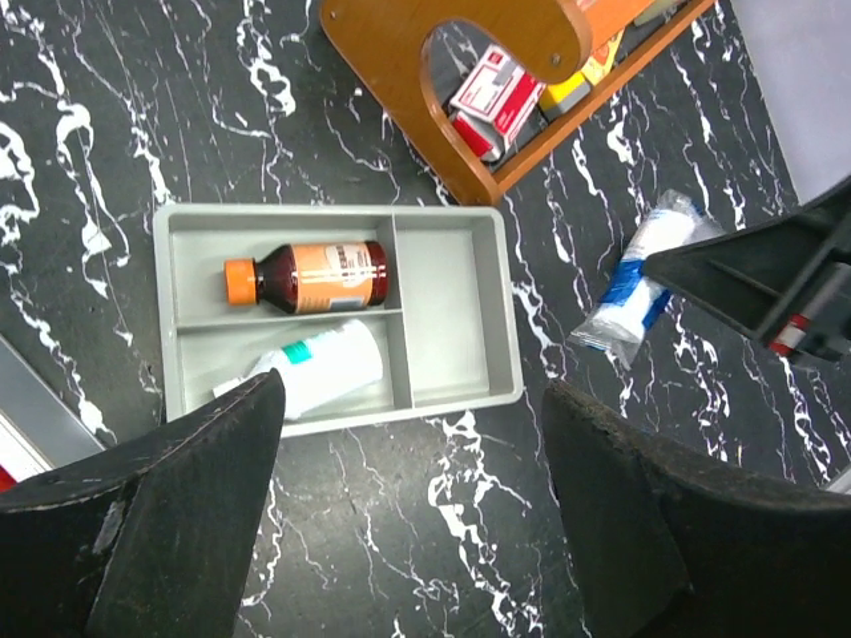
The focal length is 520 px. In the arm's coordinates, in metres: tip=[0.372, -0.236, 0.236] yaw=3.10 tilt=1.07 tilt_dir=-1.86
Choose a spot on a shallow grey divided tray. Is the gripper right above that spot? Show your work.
Shallow grey divided tray: pixel (444, 331)
Spot straight below the gripper: (292, 392)
Error right in the picture ≈ 0.120 m
Error up in the picture ≈ 0.047 m
Picture right, in the arm's axes = (cos(yaw), sin(yaw)) = (cos(3.10), sin(3.10)) = (-0.999, 0.042)
Picture up, in the arm's axes = (-sin(yaw), cos(yaw)) = (-0.042, -0.999)
Move = error right × picture right + error up × picture up = 0.120 × (-0.999, 0.042) + 0.047 × (-0.042, -0.999) = (-0.122, -0.042) m
Target = tip + move = (0.372, -0.236) + (-0.122, -0.042) = (0.250, -0.278) m
Length of the move = √((-0.122)² + (-0.042)²) = 0.129 m
Lined up (within 0.02 m)? 0.129 ≥ 0.02, so no
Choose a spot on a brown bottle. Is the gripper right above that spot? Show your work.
Brown bottle: pixel (302, 278)
Spot straight below the gripper: (292, 392)
Error right in the picture ≈ 0.003 m
Error up in the picture ≈ 0.068 m
Picture right, in the arm's axes = (cos(yaw), sin(yaw)) = (cos(3.10), sin(3.10)) = (-0.999, 0.042)
Picture up, in the arm's axes = (-sin(yaw), cos(yaw)) = (-0.042, -0.999)
Move = error right × picture right + error up × picture up = 0.003 × (-0.999, 0.042) + 0.068 × (-0.042, -0.999) = (-0.006, -0.068) m
Target = tip + move = (0.372, -0.236) + (-0.006, -0.068) = (0.366, -0.304) m
Length of the move = √((-0.006)² + (-0.068)²) = 0.068 m
Lined up (within 0.02 m)? 0.068 ≥ 0.02, so no
